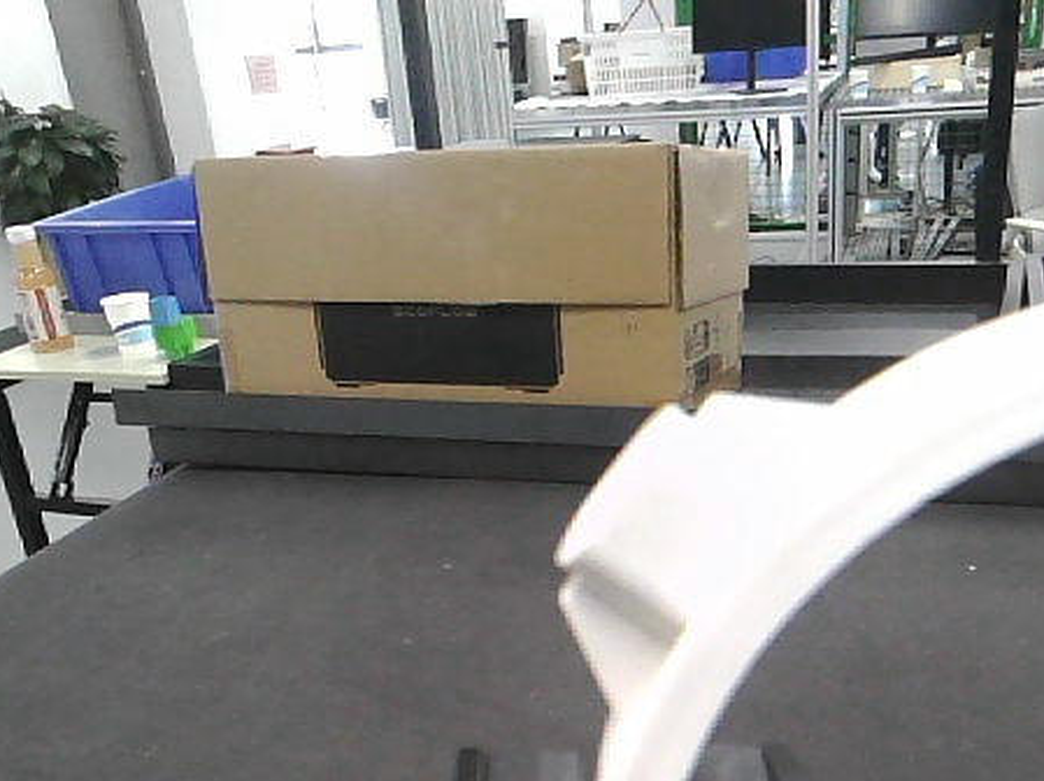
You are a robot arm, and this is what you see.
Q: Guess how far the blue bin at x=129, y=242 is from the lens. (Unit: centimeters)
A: 173.2 cm
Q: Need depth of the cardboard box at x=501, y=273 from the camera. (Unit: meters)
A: 0.994 m
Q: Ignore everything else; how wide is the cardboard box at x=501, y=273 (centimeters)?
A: 21.6 cm
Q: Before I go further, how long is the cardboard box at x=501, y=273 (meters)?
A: 0.500 m
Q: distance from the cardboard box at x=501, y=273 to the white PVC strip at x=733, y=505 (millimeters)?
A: 935 mm
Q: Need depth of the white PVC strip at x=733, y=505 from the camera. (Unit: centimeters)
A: 9.0 cm
